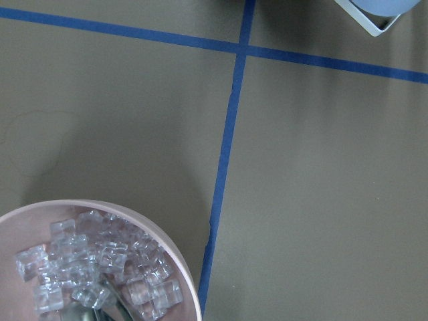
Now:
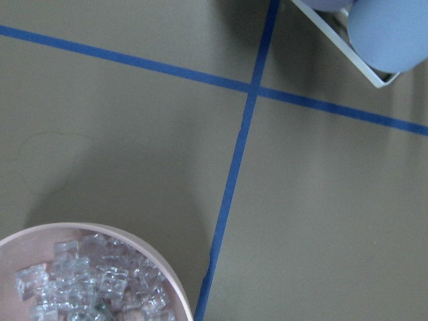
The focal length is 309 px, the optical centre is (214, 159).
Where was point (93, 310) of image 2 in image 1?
[97, 286]
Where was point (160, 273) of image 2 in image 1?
[160, 245]
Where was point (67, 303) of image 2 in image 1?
[69, 281]
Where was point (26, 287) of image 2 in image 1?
[27, 268]
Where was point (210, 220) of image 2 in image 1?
[207, 189]
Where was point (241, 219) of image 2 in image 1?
[238, 186]
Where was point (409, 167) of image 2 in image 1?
[411, 119]
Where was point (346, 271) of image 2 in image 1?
[349, 230]
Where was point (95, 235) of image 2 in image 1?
[91, 212]
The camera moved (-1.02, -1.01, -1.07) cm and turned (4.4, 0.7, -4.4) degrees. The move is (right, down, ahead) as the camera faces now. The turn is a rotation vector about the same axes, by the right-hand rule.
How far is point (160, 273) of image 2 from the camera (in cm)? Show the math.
Same point in image 1: (160, 245)
Lens distortion: small
Corrected for the turn = (160, 245) rotated by (-4.4, -0.7, 4.4) degrees = (147, 267)
Disparity in x = 147 - 160 = -13 px
Pixels from centre = 147 - 214 = -67 px
Depth = (focal length * move right - pixels from centre * move ahead) / disparity = (309 * (-1.02) - (-67) * (-1.07)) / (-13) = (-315.18 - 71.69) / (-13) = -386.87 / (-13) = 29.8 cm
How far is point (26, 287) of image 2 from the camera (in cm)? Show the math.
Same point in image 1: (27, 268)
Lens distortion: small
Corrected for the turn = (27, 268) rotated by (-4.4, -0.7, 4.4) degrees = (7, 281)
Disparity in x = 7 - 26 = -19 px
Pixels from centre = 7 - 214 = -207 px
Depth = (focal length * move right - pixels from centre * move ahead) / disparity = (309 * (-1.02) - (-207) * (-1.07)) / (-19) = (-315.18 - 221.49) / (-19) = -536.67 / (-19) = 28.2 cm
